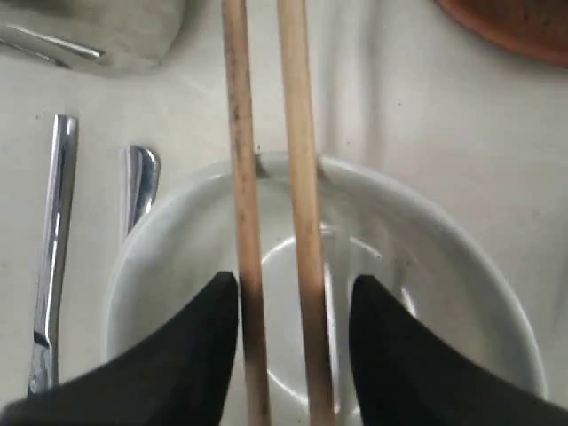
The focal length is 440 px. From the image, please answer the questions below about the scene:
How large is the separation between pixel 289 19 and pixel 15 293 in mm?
212

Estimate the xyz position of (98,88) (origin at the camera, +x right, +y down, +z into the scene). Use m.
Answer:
(-0.084, -0.049, 0.200)

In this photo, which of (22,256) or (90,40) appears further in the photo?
(22,256)

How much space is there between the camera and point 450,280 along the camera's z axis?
13.5 centimetres

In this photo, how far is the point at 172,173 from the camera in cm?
19.1

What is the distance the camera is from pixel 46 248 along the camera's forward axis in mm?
218

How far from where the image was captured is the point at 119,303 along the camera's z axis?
143 millimetres

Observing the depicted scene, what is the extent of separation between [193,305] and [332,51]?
109 millimetres

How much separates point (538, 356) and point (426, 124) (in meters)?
0.08

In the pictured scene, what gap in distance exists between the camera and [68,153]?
207mm

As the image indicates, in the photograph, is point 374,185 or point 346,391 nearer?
point 374,185

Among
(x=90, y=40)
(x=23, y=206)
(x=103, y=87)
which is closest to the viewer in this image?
(x=90, y=40)

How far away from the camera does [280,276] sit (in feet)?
0.56

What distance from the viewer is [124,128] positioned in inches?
7.76

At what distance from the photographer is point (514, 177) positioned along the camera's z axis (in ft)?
0.48

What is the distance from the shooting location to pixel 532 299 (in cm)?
14.9

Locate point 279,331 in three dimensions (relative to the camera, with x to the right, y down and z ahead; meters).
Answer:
(-0.002, 0.054, 0.173)

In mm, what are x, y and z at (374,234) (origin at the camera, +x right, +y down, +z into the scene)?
(33, 14, 157)

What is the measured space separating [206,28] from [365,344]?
0.452 feet

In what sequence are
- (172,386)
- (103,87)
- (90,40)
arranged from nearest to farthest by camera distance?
(172,386), (90,40), (103,87)

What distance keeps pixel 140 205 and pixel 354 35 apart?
4.55 inches

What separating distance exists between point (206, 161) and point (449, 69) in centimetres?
10.0

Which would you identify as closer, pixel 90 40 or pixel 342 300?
pixel 90 40
